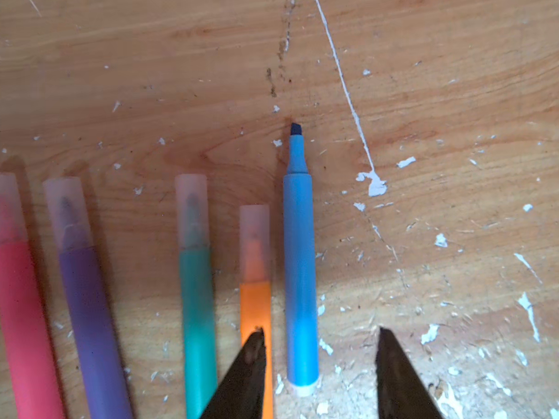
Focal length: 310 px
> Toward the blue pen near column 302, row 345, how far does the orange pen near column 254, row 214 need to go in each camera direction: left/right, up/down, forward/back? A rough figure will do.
right by 1 in, then down by 2 in, then back by 1 in
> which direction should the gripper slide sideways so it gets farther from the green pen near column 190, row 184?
right
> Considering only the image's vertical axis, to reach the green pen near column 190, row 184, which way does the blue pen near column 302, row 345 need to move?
up
